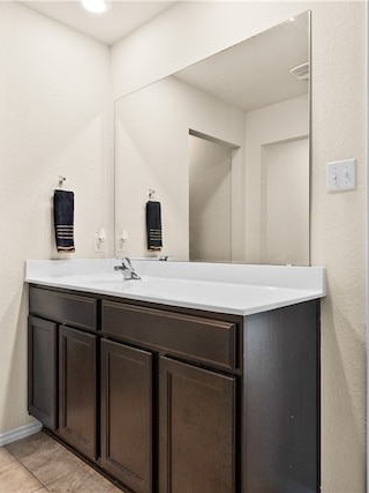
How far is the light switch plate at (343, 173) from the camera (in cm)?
148.1
